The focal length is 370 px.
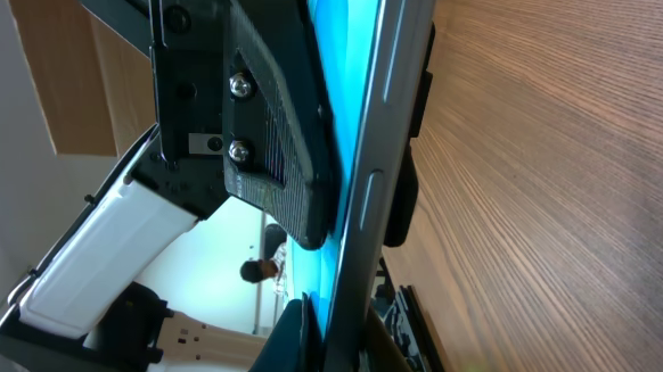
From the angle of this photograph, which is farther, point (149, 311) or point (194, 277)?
point (194, 277)

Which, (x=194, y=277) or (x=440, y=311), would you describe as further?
(x=194, y=277)

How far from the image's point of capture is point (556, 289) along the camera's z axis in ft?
0.991

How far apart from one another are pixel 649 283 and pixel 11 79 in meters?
2.939

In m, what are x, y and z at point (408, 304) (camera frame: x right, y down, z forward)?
(0.117, 0.180, 0.561)

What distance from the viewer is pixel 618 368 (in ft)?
0.812

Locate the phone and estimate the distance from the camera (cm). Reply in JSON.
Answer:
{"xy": [370, 173], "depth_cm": 6.0}

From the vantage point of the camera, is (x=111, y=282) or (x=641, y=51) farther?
(x=111, y=282)

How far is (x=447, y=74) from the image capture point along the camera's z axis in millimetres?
508

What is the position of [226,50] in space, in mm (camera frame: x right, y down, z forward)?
(-31, -40, 108)

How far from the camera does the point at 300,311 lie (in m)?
0.084

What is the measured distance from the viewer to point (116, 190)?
0.801 ft

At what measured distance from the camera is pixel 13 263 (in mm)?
2526

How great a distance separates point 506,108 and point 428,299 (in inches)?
11.39

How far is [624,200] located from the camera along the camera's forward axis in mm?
249

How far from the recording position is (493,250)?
0.388 meters

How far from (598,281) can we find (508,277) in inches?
3.96
